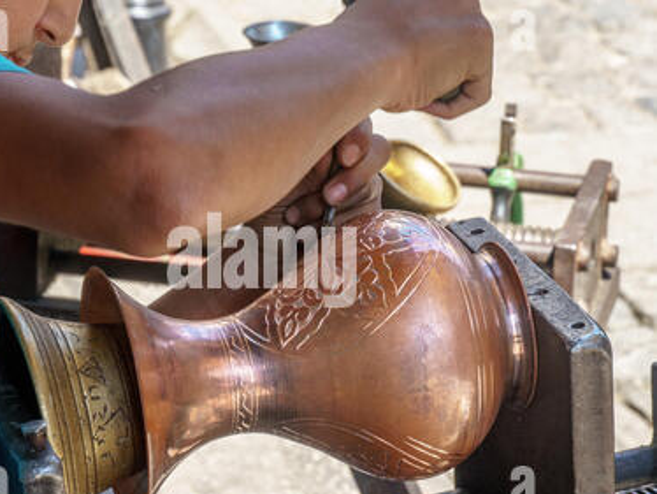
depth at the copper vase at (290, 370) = 106.2 cm
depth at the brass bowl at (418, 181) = 175.6 cm
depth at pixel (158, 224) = 84.2 cm
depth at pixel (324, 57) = 90.6 cm
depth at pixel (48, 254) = 187.8 cm
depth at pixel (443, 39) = 97.6 cm
